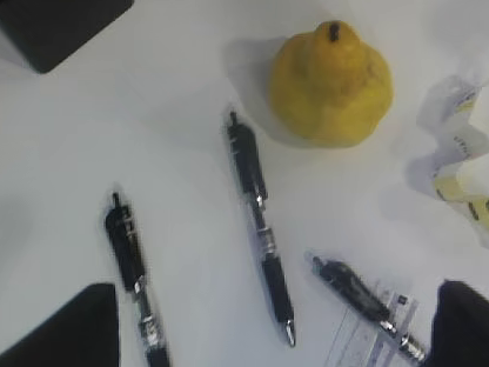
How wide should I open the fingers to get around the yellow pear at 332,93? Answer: 7.3cm
